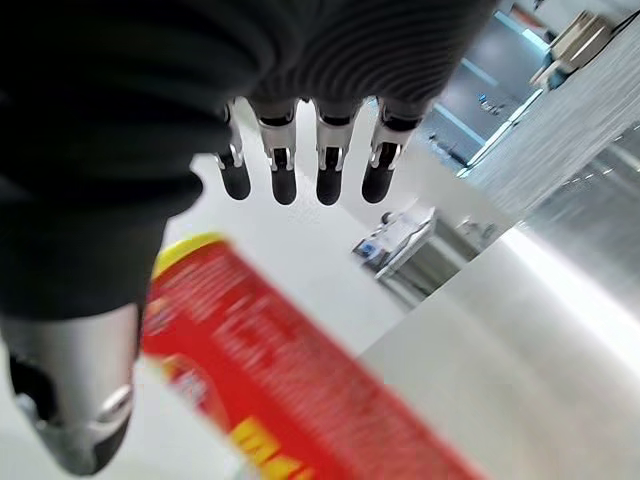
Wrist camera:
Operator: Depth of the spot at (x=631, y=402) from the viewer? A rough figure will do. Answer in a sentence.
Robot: It's about 285 mm away.
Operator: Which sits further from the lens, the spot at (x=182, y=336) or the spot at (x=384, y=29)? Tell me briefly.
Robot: Farther: the spot at (x=182, y=336)
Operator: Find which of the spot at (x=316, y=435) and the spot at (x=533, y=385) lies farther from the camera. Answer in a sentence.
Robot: The spot at (x=533, y=385) lies farther out.
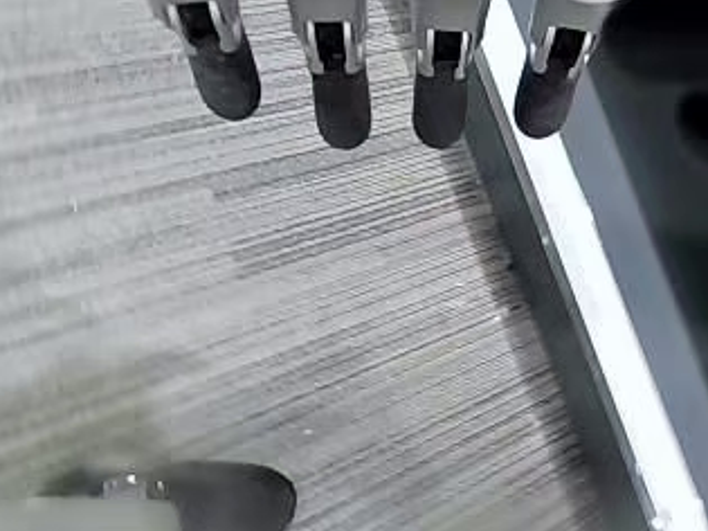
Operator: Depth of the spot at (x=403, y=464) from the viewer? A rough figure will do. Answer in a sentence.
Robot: It's about 660 mm away.
